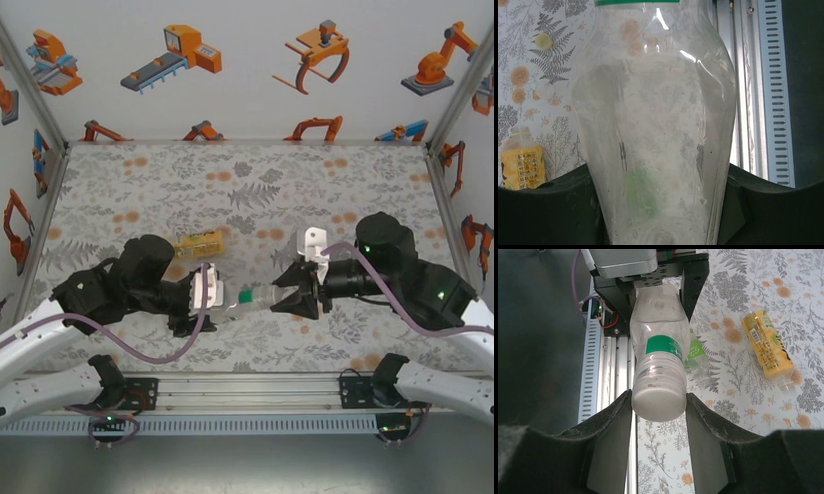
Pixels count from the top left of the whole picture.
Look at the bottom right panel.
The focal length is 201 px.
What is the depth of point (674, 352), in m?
0.161
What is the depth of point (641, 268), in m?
0.134
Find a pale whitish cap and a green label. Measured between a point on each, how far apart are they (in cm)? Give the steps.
Pale whitish cap: at (657, 404), depth ≈ 13.8 cm
Green label: at (663, 346), depth ≈ 16.1 cm
Difference in the image plane ≈ 4.3 cm
Depth difference = 16.1 - 13.8 = 2.3 cm
Total distance = √(difference in the image plane² + depth difference²) = √(4.3² + 2.3²) = 4.9 cm
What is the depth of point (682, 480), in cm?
40.3
